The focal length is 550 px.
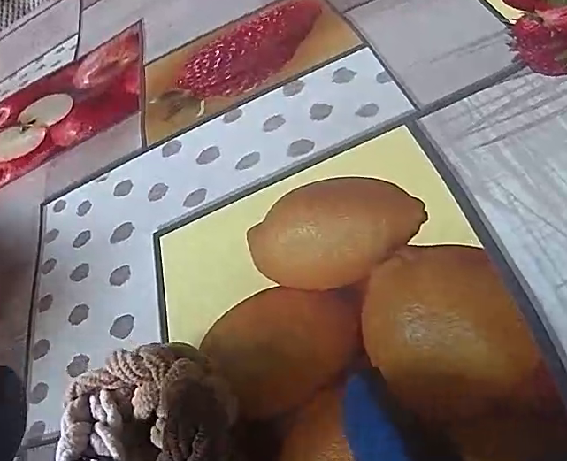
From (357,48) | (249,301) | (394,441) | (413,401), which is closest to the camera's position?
(394,441)

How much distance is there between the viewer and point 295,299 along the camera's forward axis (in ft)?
0.500

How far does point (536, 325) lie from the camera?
0.390 ft

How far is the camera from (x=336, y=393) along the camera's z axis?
0.130 meters

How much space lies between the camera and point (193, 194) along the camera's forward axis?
199 millimetres

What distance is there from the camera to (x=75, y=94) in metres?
0.302

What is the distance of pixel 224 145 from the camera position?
0.688 ft

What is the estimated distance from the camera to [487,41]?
188 mm

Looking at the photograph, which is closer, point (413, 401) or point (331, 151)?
point (413, 401)

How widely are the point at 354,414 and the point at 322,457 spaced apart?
0.020m

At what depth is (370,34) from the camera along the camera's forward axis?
21.9 cm

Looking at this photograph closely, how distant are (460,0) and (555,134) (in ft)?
0.302

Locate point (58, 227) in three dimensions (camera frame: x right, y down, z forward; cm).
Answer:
(-9.4, -0.1, 21.7)

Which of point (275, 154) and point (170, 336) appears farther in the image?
point (275, 154)

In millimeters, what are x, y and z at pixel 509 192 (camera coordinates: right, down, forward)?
(64, -10, 145)

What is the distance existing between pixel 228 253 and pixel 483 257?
3.11 inches

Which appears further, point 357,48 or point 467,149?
point 357,48

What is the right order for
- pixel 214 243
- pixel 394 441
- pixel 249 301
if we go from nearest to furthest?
pixel 394 441
pixel 249 301
pixel 214 243

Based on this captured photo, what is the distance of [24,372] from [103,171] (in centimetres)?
9.8

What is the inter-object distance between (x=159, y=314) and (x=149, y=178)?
6.9 centimetres

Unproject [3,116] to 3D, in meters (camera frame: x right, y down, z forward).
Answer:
(-0.187, -0.079, 0.329)

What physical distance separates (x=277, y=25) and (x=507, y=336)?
19.2 cm

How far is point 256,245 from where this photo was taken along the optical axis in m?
0.171
